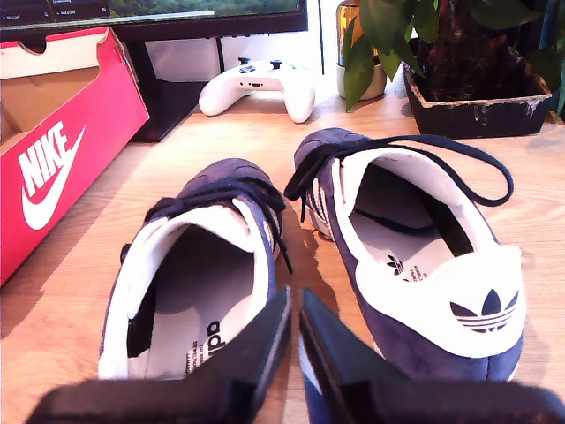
Which is closer to the camera if you compare the point at (379, 78) and the point at (180, 225)?
Answer: The point at (180, 225).
the point at (200, 236) further than 70 centimetres from cam
(Y/N)
Answer: N.
How far does the point at (38, 253) lie from the point of view of this shot?
Answer: 35.3 centimetres.
Estimate the real-world distance between the point at (200, 236) and the point at (38, 253).
Answer: 16.1 centimetres.
How far apart are the point at (180, 225) and the point at (372, 223) in real space, point to point?
Answer: 14.1 centimetres.
